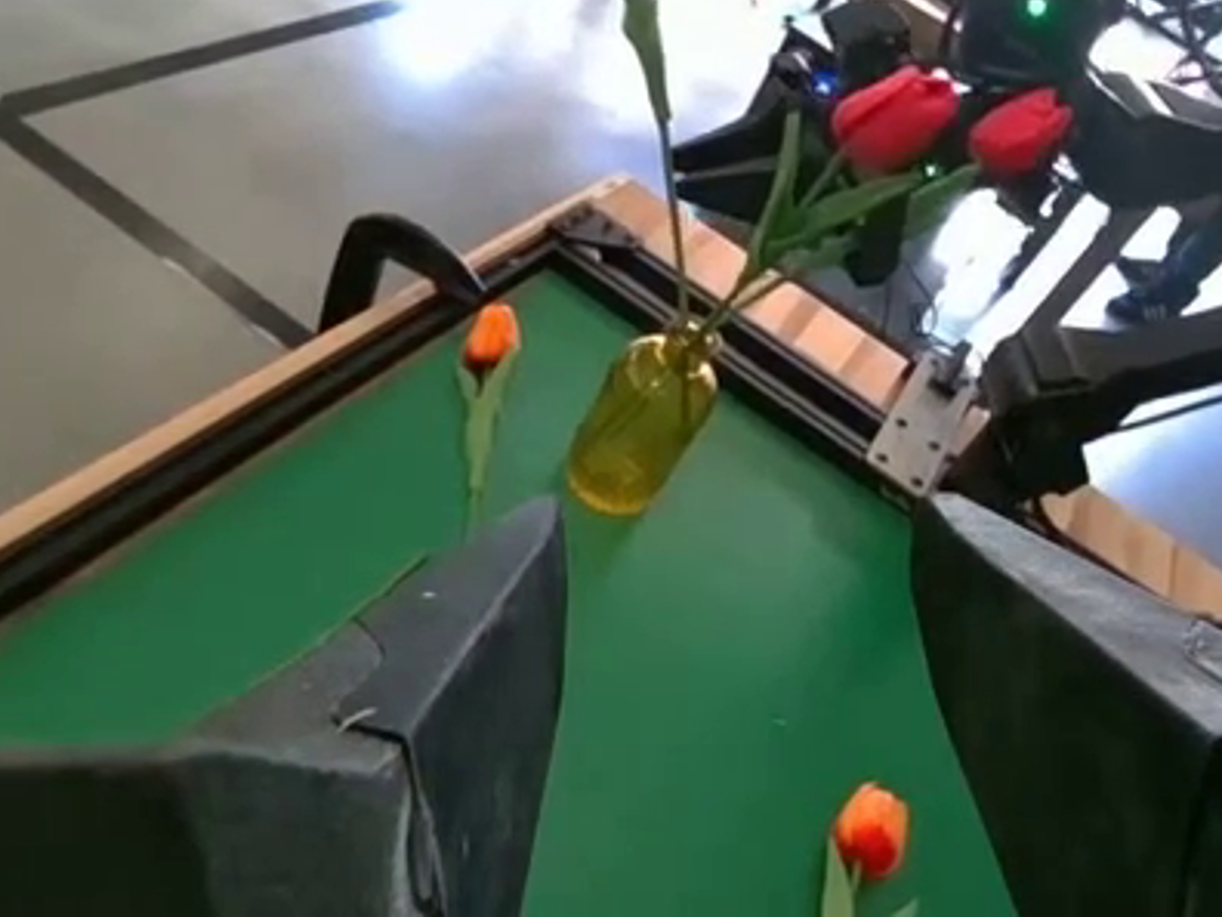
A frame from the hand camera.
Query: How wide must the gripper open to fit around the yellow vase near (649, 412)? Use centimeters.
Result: 5.8 cm
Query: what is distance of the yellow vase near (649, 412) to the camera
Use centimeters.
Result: 55.6 cm
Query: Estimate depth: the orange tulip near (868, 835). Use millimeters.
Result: 480 mm
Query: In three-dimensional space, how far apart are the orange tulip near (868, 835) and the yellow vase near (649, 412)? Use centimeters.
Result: 24.0 cm
